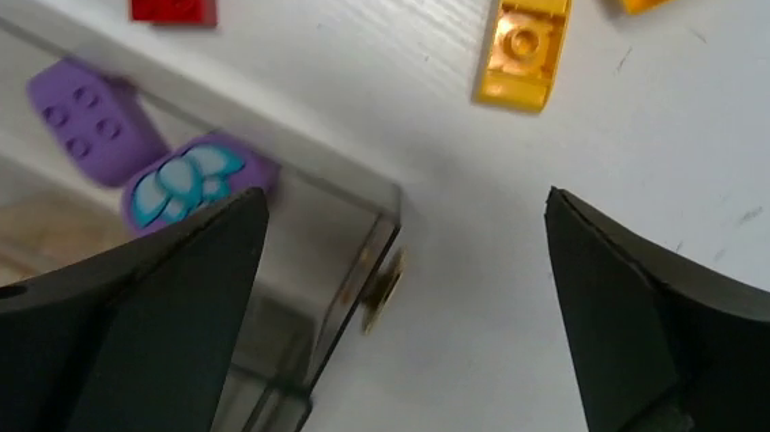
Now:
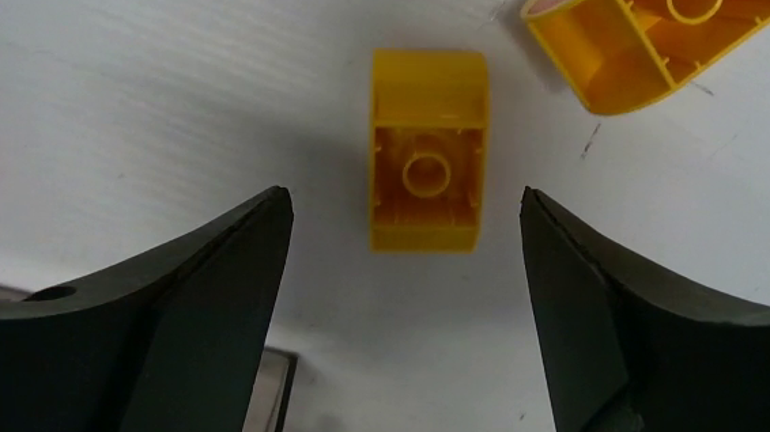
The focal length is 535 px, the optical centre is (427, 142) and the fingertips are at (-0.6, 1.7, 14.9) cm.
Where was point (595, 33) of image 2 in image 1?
out of view
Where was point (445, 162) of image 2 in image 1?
[539, 36]
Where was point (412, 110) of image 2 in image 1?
out of view
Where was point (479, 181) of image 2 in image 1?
[556, 54]
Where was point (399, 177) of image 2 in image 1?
[509, 41]
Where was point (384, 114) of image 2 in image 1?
out of view
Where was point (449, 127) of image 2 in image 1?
[545, 10]
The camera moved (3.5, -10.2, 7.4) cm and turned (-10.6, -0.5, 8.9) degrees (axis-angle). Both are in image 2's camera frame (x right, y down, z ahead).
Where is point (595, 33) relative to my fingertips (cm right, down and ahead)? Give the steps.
In image 1: out of view, so can't triangulate
Depth ≈ 13.1 cm
Right of the camera = (x - centre x) · depth / focal length = (595 - 427) · 13.1 / 535 = 4.1 cm
Down from the camera = (y - centre y) · depth / focal length = (33 - 142) · 13.1 / 535 = -2.7 cm
From the fingertips = (right, down, depth) - fingertips = (4.1, -2.7, 13.1) - (-0.6, 1.7, 14.9) = (4.7, -4.4, -1.8) cm
Between the fingers? no
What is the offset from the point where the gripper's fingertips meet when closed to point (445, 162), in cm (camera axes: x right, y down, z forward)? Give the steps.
In image 1: (539, 36)
Lens distortion: small
Without the rotation = (539, 36) rotated by (10.6, 0.5, -8.9) degrees = (524, -90)
Parallax in y = -90 - 162 = -252 px
Pixels from centre = -90 - 142 = -232 px
Depth = (focal length · move down - pixels from centre · move ahead) / parallax = (535 · (-10.2) - (-232) · 7.4) / (-252) = (-5457 - (-1716.8)) / (-252) = -3740.2 / (-252) = 14.8 cm
Right of the camera = (x - centre x) · depth / focal length = (445 - 427) · 14.8 / 535 = 0.5 cm
Down from the camera = (y - centre y) · depth / focal length = (162 - 142) · 14.8 / 535 = 0.6 cm
From the fingertips = (right, down, depth) - fingertips = (0.5, 0.6, 14.8) - (-0.6, 1.7, 14.9) = (1.1, -1.1, -0.1) cm
Between the fingers? maybe
